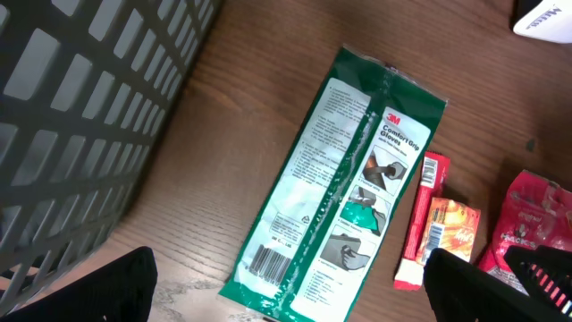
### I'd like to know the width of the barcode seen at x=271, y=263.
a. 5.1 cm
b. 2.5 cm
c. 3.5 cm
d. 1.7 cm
c

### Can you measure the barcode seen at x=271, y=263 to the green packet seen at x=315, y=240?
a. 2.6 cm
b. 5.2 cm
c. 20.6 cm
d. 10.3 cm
b

